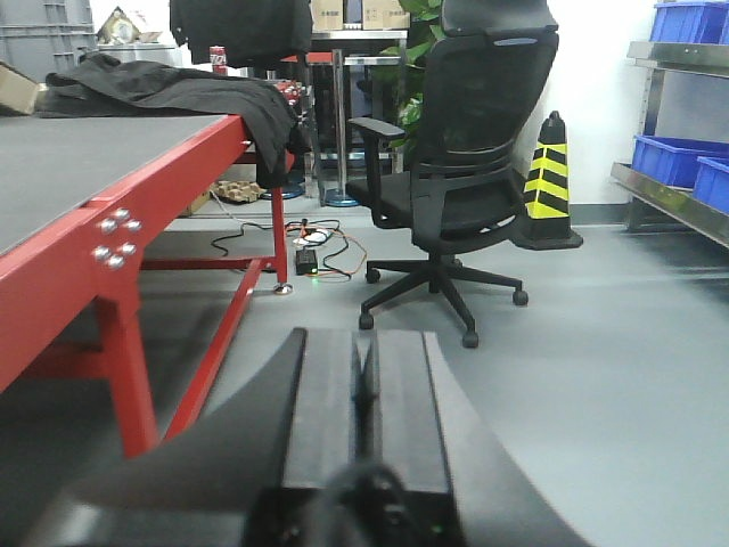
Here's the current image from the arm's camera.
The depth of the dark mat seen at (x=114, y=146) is 104 cm.
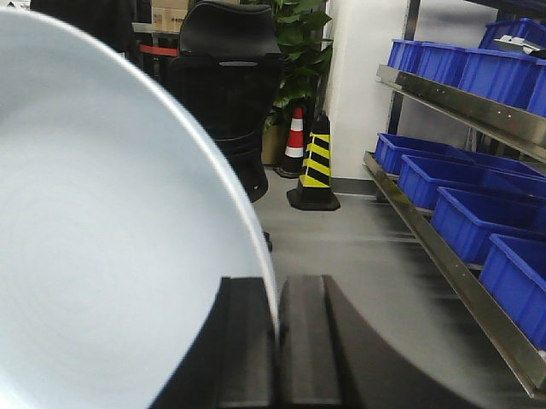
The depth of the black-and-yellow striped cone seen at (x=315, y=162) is 263 cm.
